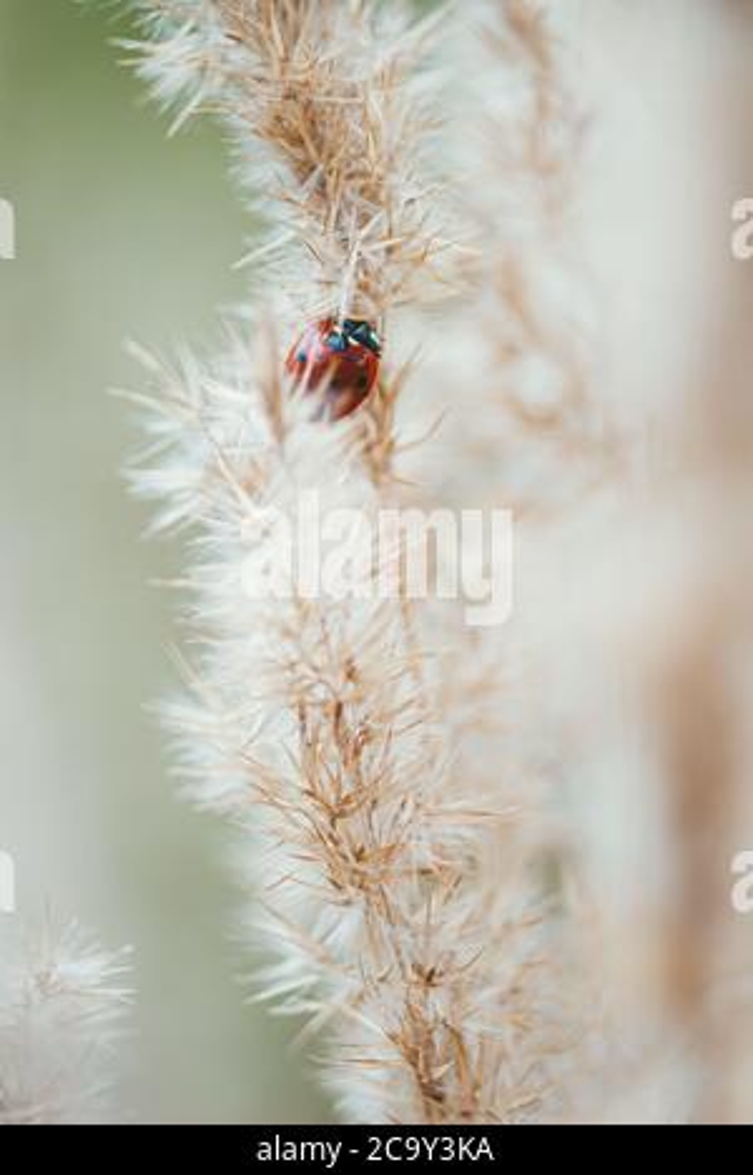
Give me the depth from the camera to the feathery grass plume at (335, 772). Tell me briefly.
Around 12.8 centimetres.

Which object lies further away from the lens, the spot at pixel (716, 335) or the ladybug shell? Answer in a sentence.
The more distant is the spot at pixel (716, 335).

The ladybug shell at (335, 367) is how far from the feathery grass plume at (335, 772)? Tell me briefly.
Approximately 2.5 centimetres.

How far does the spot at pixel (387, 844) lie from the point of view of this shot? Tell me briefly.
13.0 centimetres, roughly.

